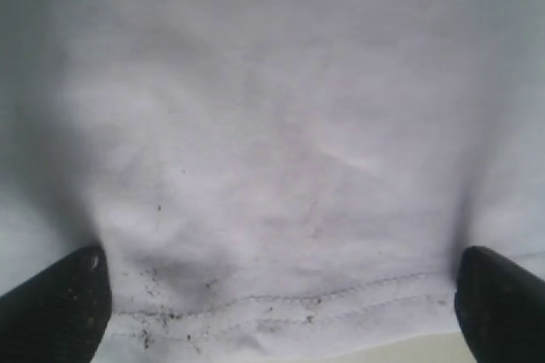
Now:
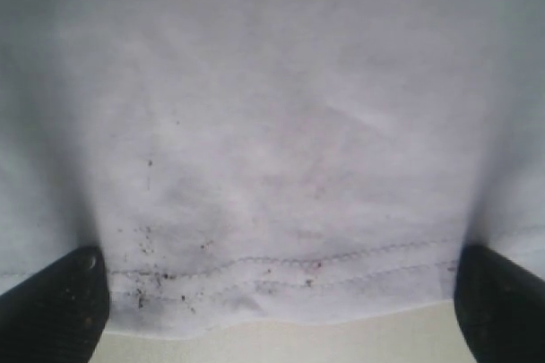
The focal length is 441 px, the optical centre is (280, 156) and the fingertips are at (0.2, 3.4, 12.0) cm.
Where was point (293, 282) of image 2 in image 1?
[294, 319]
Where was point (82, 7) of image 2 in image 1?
[92, 69]
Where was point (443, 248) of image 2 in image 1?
[431, 280]
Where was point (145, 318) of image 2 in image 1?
[151, 358]
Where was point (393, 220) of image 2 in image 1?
[384, 255]
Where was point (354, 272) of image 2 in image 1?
[351, 306]
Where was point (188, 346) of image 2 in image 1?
out of view
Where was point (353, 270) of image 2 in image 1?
[350, 304]
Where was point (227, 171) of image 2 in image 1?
[230, 214]
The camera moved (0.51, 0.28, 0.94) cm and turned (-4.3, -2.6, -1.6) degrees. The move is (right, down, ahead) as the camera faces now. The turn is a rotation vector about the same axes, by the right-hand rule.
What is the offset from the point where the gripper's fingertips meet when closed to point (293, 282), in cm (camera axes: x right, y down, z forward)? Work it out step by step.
Same point in image 1: (294, 319)
Lens distortion: small
Corrected for the turn = (294, 319) rotated by (4.3, 2.6, 1.6) degrees = (309, 283)
Disparity in x = 309 − 293 = 16 px
Pixels from centre = 309 − 280 = 29 px
Depth = (focal length × move right − pixels from centre × move ahead) / disparity = (441 × 0.51 − 29 × 0.94) / 16 = (224.91 − 27.26) / 16 = 197.65 / 16 = 12.4 cm
Right of the camera = (x − centre x) × depth / focal length = (293 − 280) × 12.4 / 441 = 0.4 cm
Down from the camera = (y − centre y) × depth / focal length = (282 − 156) × 12.4 / 441 = 3.5 cm
Offset = (right, down, depth) − fingertips = (0.4, 3.5, 12.4) − (0.2, 3.4, 12.0) = (0.2, 0.1, 0.4) cm
Between the fingers? yes
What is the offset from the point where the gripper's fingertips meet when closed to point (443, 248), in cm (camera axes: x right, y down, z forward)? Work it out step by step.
Same point in image 1: (431, 280)
Lens distortion: small
Corrected for the turn = (431, 280) rotated by (4.3, 2.6, 1.6) degrees = (448, 251)
Disparity in x = 448 − 443 = 5 px, too small to triangulate
Depth by eye ≈ 11.9 cm
Right of the camera = (x − centre x) × depth / focal length = (443 − 280) × 11.9 / 441 = 4.4 cm
Down from the camera = (y − centre y) × depth / focal length = (248 − 156) × 11.9 / 441 = 2.5 cm
Offset = (right, down, depth) − fingertips = (4.4, 2.5, 11.9) − (0.2, 3.4, 12.0) = (4.2, -0.9, -0.1) cm
Between the fingers? maybe
